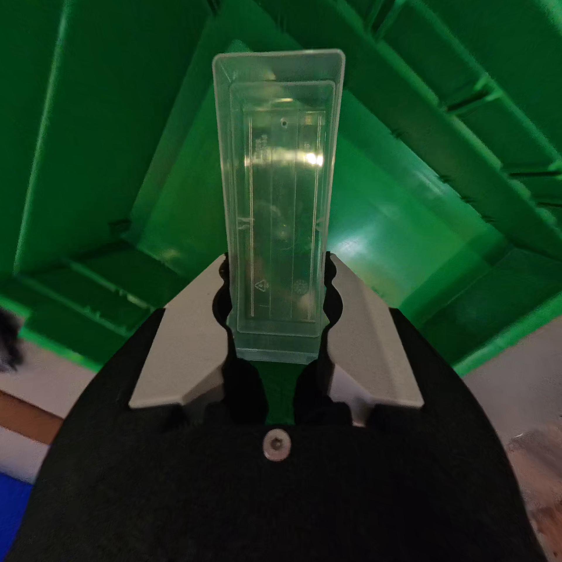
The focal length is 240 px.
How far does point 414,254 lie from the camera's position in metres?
0.19

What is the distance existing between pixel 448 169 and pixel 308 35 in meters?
0.11

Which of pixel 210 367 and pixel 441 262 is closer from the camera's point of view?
pixel 210 367

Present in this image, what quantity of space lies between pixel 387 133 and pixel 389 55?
2.30 inches

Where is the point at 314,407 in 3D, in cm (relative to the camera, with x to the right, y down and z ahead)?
(1.5, 5.7, 10.5)

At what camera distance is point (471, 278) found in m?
0.20

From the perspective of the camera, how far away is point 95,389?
6.4 centimetres

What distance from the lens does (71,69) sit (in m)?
0.10

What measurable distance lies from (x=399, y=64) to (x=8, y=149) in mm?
168

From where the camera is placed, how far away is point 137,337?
79mm

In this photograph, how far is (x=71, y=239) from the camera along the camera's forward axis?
6.01 inches

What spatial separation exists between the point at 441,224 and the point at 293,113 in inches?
5.38

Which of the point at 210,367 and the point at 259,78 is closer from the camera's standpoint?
the point at 210,367

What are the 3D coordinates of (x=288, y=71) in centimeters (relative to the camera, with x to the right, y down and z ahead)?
(0.3, -9.2, 10.4)

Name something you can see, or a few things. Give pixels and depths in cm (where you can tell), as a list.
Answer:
- clear plastic drawer (278, 194)
- open green bin (395, 243): 18.7 cm

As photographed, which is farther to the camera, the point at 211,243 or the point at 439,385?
the point at 211,243

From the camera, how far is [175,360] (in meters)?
0.07

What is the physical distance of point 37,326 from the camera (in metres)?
0.12
